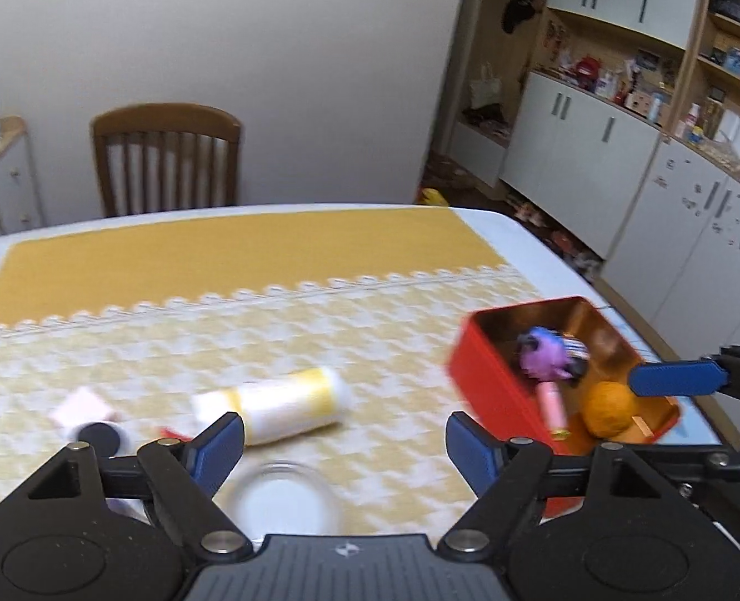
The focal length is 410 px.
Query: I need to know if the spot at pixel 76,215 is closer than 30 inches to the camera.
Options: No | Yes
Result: No
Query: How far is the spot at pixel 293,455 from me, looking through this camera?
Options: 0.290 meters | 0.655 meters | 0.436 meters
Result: 0.290 meters
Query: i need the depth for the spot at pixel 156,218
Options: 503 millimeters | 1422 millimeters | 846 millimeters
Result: 503 millimeters
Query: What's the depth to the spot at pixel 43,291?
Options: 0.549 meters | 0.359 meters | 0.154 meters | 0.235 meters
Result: 0.359 meters
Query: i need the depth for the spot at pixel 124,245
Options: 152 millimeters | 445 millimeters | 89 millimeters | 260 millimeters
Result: 445 millimeters
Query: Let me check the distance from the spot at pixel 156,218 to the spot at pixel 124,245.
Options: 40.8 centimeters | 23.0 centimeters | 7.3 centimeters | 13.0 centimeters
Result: 7.3 centimeters
